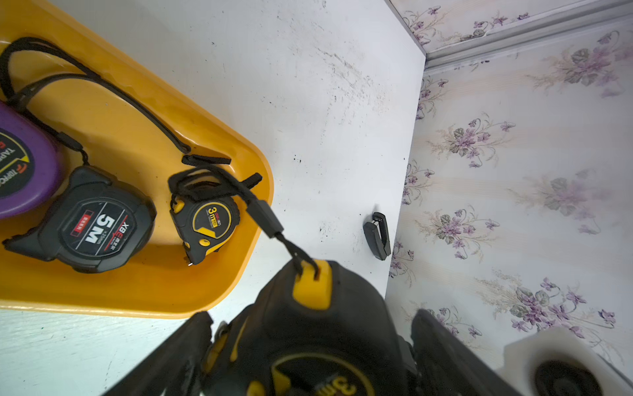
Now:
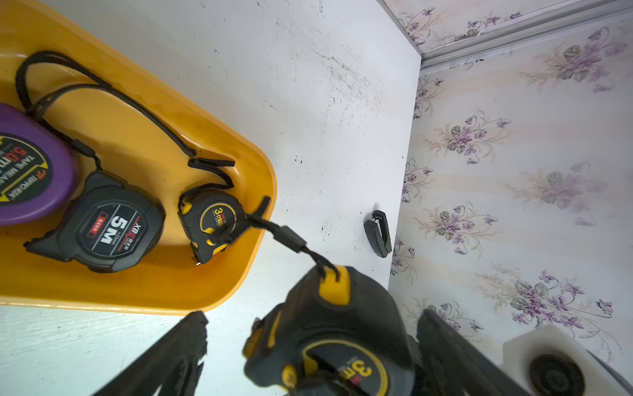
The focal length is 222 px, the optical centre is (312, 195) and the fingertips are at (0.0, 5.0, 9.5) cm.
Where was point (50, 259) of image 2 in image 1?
[31, 258]
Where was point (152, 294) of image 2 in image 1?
[140, 296]
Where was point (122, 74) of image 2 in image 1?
[112, 65]
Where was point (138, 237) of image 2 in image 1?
[126, 236]
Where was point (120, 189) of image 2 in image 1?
[107, 186]
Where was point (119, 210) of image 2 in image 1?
[106, 207]
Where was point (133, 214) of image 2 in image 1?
[121, 212]
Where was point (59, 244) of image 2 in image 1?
[40, 242]
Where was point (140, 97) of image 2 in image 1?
[132, 89]
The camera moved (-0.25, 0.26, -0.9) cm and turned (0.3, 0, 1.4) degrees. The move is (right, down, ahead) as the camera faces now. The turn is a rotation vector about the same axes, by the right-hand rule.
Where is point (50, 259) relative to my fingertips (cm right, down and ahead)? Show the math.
Same point in image 1: (31, 258)
Lens distortion: small
With the camera's turn undone = (31, 258) rotated by (-0.3, 0, -1.4) degrees = (32, 266)
Shift in x = 32 - 50 = -18 px
Pixels from centre = 32 - 312 = -280 px
Depth = (focal length * move right - pixels from centre * move ahead) / shift = (222 * (-0.25) - (-280) * (-0.9)) / (-18) = (-55.5 - 252) / (-18) = -307.5 / (-18) = 17.1 cm
Right of the camera: about -20.2 cm
Down from the camera: about 4.7 cm
Offset = (right, down, depth) - fingertips = (-20.2, 4.7, 17.1) - (0.0, 5.0, 9.5) = (-20.2, -0.3, 7.6) cm
Between the fingers? no
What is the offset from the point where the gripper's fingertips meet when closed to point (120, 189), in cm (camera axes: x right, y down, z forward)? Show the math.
Same point in image 1: (107, 186)
Lens distortion: small
With the camera's turn undone = (107, 186) rotated by (-0.3, 0, -1.4) degrees = (107, 192)
Shift in x = 107 - 120 = -13 px
Pixels from centre = 107 - 312 = -205 px
Depth = (focal length * move right - pixels from centre * move ahead) / shift = (222 * (-0.25) - (-205) * (-0.9)) / (-13) = (-55.5 - 184.5) / (-13) = -240 / (-13) = 18.5 cm
Right of the camera = (x - centre x) * depth / focal length = (120 - 312) * 18.5 / 222 = -16.0 cm
Down from the camera = (y - centre y) * depth / focal length = (189 - 195) * 18.5 / 222 = -0.5 cm
Offset = (right, down, depth) - fingertips = (-16.0, -0.5, 18.5) - (0.0, 5.0, 9.5) = (-16.0, -5.5, 9.0) cm
Between the fingers? no
